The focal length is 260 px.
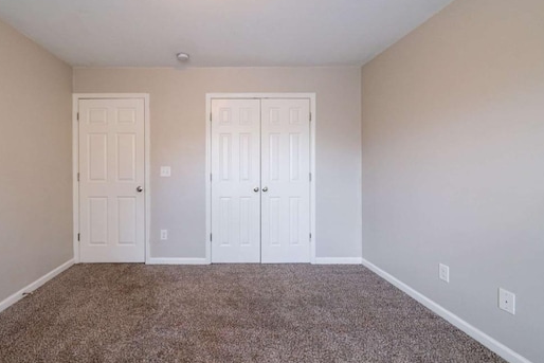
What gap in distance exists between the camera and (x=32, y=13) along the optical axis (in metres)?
1.81

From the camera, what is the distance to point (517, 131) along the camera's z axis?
1614mm

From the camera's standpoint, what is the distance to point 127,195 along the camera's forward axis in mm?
2939

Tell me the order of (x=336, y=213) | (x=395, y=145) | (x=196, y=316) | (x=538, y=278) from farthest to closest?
1. (x=336, y=213)
2. (x=395, y=145)
3. (x=196, y=316)
4. (x=538, y=278)

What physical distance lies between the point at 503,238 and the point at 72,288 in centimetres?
337

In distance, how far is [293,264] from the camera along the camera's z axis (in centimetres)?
315

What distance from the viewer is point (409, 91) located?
8.06ft

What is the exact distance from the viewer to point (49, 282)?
2.34 meters

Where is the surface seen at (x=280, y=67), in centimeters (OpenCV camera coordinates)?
(8, -136, 311)

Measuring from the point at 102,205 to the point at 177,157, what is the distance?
42.5 inches

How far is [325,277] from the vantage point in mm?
2785

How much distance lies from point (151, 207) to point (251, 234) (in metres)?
1.24

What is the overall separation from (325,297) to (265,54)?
2.46 m

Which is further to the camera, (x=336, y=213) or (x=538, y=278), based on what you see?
(x=336, y=213)

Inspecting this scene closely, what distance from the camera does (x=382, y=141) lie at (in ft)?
9.38

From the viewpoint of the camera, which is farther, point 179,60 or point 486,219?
point 179,60

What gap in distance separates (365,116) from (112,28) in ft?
8.90

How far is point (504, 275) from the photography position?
1.69 metres

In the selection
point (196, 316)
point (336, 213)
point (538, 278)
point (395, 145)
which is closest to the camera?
point (538, 278)

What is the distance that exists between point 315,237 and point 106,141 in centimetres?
277

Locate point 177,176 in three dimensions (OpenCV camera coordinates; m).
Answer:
(-1.16, -0.06, 3.01)

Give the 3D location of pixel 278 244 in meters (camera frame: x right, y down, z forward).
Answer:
(0.06, 0.78, 3.17)

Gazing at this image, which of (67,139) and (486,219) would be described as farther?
(67,139)
